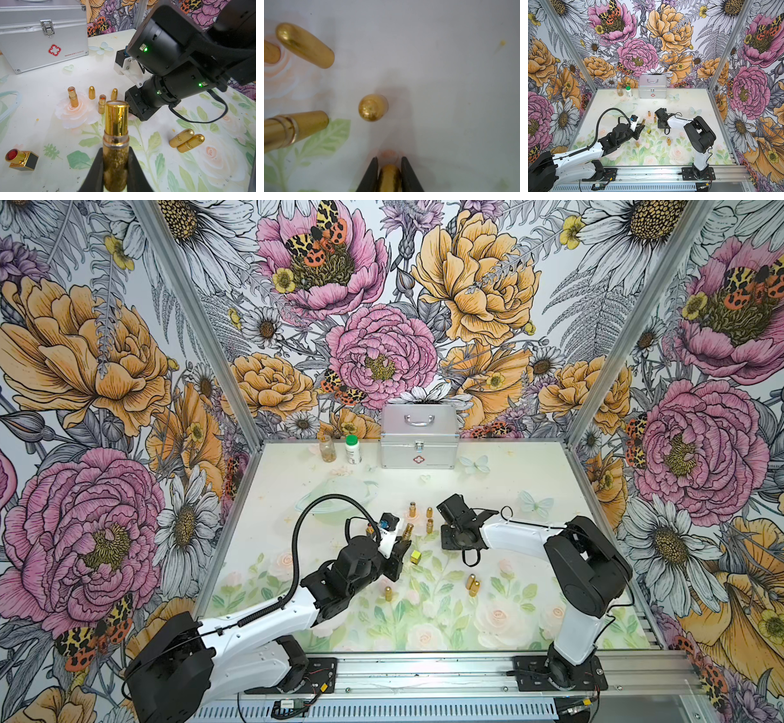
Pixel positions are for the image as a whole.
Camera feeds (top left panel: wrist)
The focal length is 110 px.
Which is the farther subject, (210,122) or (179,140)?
(210,122)

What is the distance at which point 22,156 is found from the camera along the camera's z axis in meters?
0.160

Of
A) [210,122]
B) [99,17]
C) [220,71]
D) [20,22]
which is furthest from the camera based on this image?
[99,17]

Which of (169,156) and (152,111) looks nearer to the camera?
(152,111)

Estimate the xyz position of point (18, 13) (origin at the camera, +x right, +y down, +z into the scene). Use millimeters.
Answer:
(-267, -188, 229)

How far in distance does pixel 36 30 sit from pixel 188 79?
0.390 meters

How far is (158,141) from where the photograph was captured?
0.934 feet

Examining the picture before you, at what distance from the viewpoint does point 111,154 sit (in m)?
0.069

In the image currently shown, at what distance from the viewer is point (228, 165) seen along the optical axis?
0.293 metres

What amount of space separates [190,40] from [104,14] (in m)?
0.597

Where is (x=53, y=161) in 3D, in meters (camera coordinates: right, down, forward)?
(-0.150, 0.123, 0.204)

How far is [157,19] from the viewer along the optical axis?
0.120 metres

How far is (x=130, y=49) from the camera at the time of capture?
14.2 centimetres

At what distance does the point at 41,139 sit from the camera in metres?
0.221

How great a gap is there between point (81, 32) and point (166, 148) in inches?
16.99

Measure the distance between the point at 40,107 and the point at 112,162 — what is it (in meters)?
0.293

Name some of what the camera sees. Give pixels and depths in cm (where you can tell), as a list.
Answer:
- square black-and-gold lipstick (22,159): 16.1 cm
- gold lipstick (116,125)

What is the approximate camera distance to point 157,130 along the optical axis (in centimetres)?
30.3
